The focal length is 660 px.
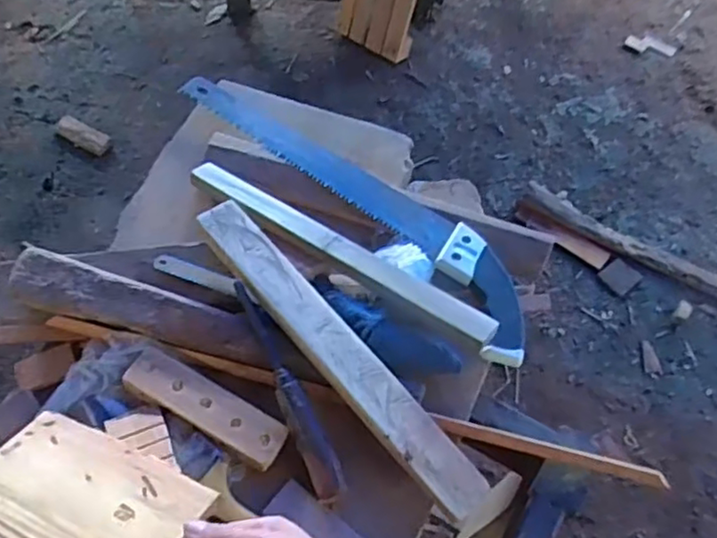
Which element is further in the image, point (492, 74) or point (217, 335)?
point (492, 74)

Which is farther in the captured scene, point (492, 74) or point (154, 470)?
point (492, 74)

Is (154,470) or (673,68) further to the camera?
(673,68)

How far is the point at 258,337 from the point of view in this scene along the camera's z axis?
0.646 m

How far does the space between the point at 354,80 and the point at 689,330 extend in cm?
109.5

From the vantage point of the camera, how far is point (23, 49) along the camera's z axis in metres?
1.873

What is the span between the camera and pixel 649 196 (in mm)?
1690

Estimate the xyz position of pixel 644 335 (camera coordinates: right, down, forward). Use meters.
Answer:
(0.646, 0.150, 1.482)

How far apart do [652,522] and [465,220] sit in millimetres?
874

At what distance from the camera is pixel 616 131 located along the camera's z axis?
5.961ft

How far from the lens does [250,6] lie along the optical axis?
199.7 centimetres

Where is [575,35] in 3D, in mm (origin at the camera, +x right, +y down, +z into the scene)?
(672, -724, 2036)

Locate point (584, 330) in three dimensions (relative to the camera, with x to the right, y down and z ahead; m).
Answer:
(0.506, 0.139, 1.472)

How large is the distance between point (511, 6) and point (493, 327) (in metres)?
1.752

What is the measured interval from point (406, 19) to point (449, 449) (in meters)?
1.488

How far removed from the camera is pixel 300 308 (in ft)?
2.098

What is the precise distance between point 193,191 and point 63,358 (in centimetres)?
23.3

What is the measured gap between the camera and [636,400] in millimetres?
1398

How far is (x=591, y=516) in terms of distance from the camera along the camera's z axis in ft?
4.175

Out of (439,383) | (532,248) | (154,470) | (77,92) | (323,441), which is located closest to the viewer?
(154,470)

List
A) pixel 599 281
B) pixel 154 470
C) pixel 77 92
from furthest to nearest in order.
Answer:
pixel 77 92 → pixel 599 281 → pixel 154 470

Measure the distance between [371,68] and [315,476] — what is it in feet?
4.982

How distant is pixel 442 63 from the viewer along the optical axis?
6.309ft
